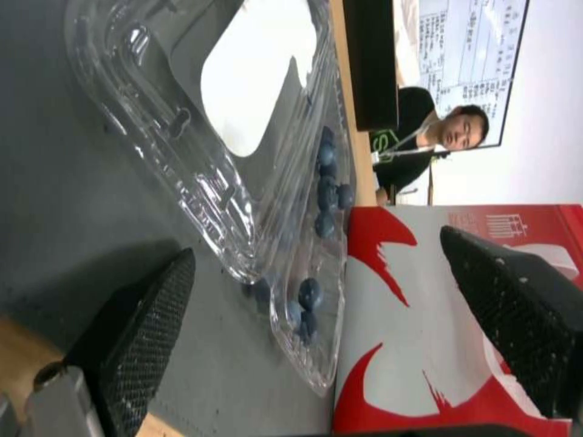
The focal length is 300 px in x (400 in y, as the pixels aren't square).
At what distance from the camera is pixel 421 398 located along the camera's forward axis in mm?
308

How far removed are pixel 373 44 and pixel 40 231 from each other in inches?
20.30

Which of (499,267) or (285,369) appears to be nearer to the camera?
(499,267)

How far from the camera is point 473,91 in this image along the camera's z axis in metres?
2.380

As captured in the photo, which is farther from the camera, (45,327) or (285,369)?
(285,369)

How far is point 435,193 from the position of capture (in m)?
2.985

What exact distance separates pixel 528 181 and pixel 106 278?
339.9cm

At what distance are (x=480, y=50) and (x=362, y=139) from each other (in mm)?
2162

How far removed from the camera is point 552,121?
7.684 feet

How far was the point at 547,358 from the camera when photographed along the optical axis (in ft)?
0.234

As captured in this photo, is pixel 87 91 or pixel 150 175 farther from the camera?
pixel 150 175

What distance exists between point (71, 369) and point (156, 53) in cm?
8.4

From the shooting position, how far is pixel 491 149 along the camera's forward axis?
2.601 m

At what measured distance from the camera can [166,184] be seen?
0.366 feet

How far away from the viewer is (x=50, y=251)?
0.075 metres

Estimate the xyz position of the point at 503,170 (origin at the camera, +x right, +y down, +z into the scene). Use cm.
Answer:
(193.8, -35.0, 267.1)

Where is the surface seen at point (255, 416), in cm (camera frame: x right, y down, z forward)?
(-2.0, 8.4, 17.1)
